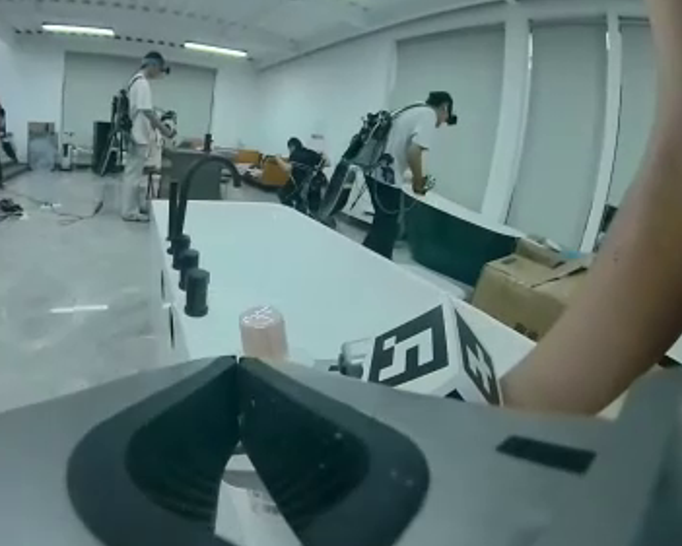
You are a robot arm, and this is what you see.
Looking at this photo, is the point at (432, 218) or the point at (265, 352) farther from where the picture was taken? point at (432, 218)
Looking at this photo, is the point at (477, 203) or the point at (239, 55) farther from where the picture was taken? point at (239, 55)
Looking at this photo, is the point at (265, 59) or the point at (420, 59) farther from where the picture was taken? point at (265, 59)
Would you say the point at (171, 84) sits under 3 metres away from the camera? Reply YES or NO. NO
what is distance between the point at (432, 218) and the point at (239, 55)
(Unit: metres) 4.32
